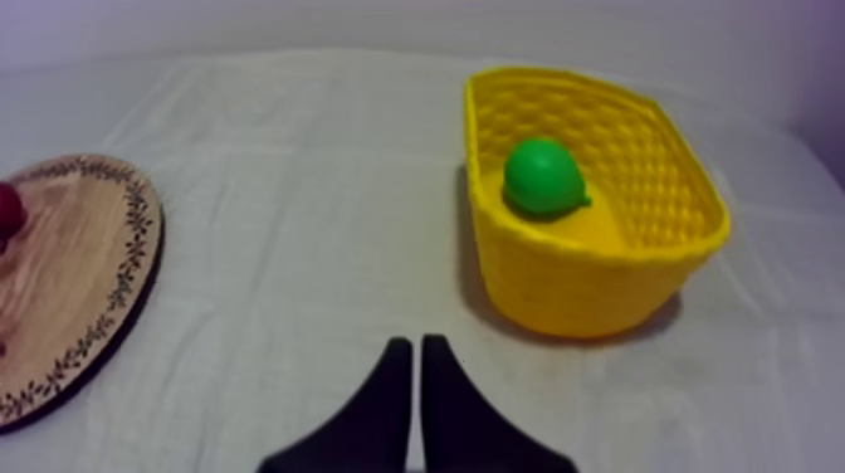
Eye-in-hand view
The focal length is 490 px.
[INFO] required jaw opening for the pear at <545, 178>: 2.6 inches
